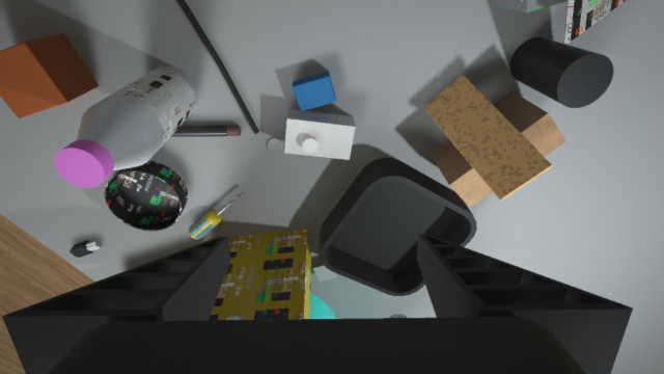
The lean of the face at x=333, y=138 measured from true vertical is 90 degrees.
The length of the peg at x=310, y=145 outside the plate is 7 mm.
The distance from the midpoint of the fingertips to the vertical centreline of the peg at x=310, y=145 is 68 mm.
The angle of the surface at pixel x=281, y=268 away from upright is 0 degrees.
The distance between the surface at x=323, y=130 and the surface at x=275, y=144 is 69 mm.
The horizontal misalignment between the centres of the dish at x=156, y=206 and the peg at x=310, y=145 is 215 mm.
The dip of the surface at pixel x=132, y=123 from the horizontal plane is 67 degrees.
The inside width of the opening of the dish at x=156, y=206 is 84 mm.
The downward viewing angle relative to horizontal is 58 degrees.
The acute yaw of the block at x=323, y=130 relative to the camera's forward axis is 79 degrees.
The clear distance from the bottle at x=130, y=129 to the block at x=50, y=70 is 47 mm.
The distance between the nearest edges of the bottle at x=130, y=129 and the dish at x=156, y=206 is 64 mm.
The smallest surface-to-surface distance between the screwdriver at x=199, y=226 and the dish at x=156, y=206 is 21 mm.
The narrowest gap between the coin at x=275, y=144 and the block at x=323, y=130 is 5 mm.
